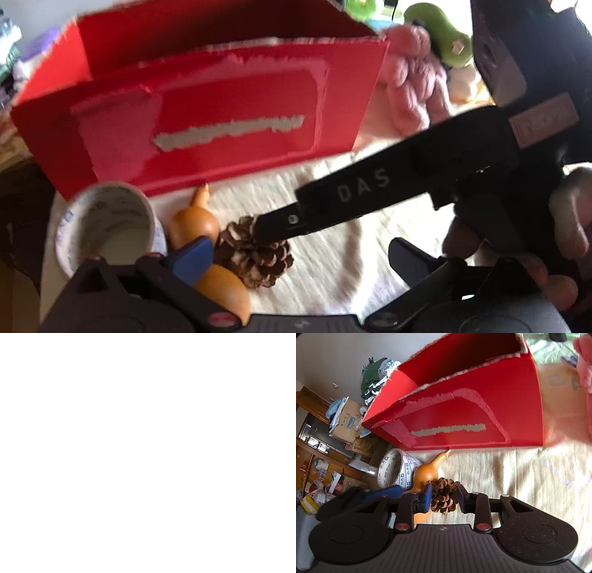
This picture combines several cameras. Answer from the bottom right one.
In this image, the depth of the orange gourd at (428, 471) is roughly 0.216 metres.
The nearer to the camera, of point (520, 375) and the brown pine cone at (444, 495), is point (520, 375).
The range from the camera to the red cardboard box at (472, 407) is 0.128 metres.
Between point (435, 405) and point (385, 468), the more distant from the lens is point (385, 468).
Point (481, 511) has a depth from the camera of 0.070 metres.
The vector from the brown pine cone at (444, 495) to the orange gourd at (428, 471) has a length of 0.086 metres.
